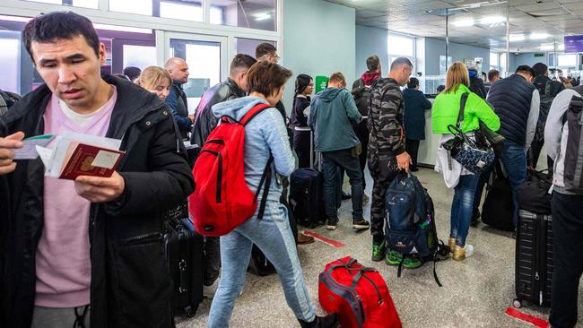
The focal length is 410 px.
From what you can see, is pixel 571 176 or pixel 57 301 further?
pixel 571 176

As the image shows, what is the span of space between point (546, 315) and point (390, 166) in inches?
50.4

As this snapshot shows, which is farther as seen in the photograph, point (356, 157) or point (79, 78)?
point (356, 157)

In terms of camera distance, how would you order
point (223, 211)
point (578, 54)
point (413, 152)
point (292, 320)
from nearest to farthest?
point (223, 211) → point (292, 320) → point (413, 152) → point (578, 54)

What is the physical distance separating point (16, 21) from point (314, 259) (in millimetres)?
3521

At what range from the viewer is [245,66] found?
269cm

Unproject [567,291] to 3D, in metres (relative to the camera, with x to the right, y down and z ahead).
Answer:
(1.34, 0.62, 2.00)

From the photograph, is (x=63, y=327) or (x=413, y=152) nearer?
(x=63, y=327)

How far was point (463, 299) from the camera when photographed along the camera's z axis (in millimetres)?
2537

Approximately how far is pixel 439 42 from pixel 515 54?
7.74 meters

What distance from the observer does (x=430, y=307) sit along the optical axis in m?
2.45

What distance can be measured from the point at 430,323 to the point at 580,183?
1062mm

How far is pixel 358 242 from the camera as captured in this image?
3574 millimetres

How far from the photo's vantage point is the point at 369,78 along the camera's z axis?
15.2 feet

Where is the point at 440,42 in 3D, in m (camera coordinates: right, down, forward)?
(4.73, -3.85, 13.11)

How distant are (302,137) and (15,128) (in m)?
4.22

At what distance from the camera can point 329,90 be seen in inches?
152

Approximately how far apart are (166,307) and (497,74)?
694 cm

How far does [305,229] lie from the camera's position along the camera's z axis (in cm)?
391

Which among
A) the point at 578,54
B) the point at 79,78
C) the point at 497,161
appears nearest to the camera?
the point at 79,78

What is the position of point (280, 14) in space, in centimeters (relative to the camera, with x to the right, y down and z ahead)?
(-16, -216, 597)

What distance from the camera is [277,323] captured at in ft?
7.53

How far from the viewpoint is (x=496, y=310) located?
7.90 ft
